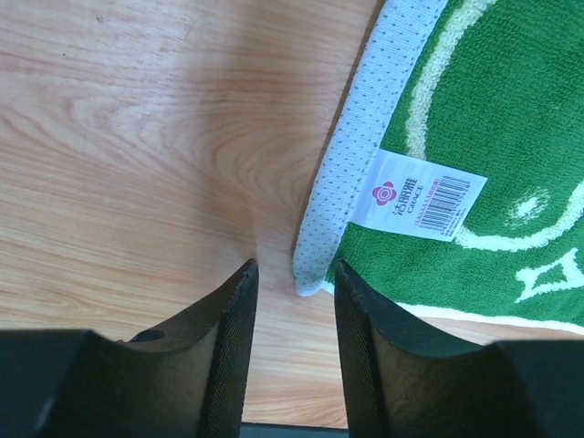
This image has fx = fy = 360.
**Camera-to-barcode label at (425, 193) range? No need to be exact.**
14 cm

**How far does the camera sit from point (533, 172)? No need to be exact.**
14 cm

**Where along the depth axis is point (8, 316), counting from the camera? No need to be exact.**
15 cm

